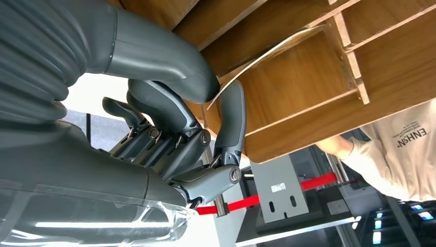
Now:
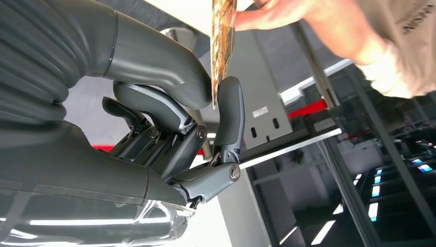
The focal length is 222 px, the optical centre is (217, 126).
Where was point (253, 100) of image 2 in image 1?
[271, 174]
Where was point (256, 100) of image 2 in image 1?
[275, 175]
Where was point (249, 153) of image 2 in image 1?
[267, 227]
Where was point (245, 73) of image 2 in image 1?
hidden
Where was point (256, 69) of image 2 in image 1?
hidden
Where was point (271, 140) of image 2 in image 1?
[288, 218]
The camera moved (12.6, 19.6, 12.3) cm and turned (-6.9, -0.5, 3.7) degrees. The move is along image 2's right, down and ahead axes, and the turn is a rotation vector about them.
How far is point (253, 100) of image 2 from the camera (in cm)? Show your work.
Same point in image 1: (271, 174)
Lens distortion: small
Without the rotation = (271, 174) rotated by (6.9, 0.5, -3.7) degrees = (274, 143)
Parallax in y = 143 - 100 = 43 px
Pixels from centre = 143 - 126 = 17 px
Depth = (focal length * move down - pixels from centre * move ahead) / parallax = (222 * 19.6 - 17 * 12.3) / 43 = (4351.2 - 209.1) / 43 = 4142.1 / 43 = 96.3 cm
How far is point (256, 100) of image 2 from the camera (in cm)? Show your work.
Same point in image 1: (275, 175)
Lens distortion: small
Without the rotation = (275, 175) rotated by (6.9, 0.5, -3.7) degrees = (278, 144)
Parallax in y = 144 - 100 = 44 px
Pixels from centre = 144 - 126 = 18 px
Depth = (focal length * move down - pixels from centre * move ahead) / parallax = (222 * 19.6 - 18 * 12.3) / 44 = (4351.2 - 221.4) / 44 = 4129.8 / 44 = 93.9 cm
